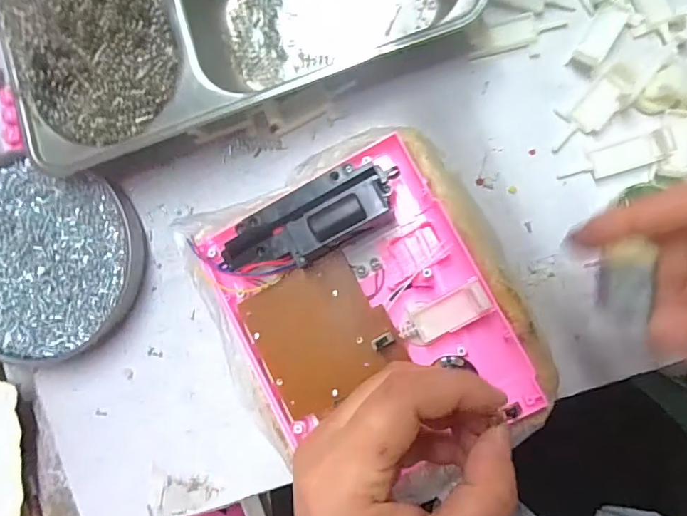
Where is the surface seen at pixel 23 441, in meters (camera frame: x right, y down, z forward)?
(-0.210, 0.121, 0.326)

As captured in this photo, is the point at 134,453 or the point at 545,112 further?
the point at 134,453

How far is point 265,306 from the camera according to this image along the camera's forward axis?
276 mm

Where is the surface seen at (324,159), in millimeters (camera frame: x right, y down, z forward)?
(-11, -58, 287)

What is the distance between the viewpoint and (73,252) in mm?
328

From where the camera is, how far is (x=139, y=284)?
1.084 feet

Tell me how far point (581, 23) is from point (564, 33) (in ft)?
0.035

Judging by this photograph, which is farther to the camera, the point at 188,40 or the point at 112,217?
the point at 112,217

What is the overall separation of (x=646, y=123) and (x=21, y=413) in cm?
43.4

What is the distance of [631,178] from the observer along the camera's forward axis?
0.279 meters

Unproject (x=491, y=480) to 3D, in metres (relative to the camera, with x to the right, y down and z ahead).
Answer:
(0.055, 0.082, 0.180)

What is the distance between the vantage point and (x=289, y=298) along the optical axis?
27.5cm

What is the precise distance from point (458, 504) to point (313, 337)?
11.9 cm

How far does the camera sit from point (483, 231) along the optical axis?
0.875 ft

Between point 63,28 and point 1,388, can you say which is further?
point 1,388

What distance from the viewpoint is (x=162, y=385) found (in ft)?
1.072

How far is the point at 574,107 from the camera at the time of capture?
11.35 inches

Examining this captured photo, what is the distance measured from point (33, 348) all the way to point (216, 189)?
157 millimetres

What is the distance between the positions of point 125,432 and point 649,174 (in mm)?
363

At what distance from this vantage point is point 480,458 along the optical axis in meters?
0.185

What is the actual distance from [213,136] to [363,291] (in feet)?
0.477
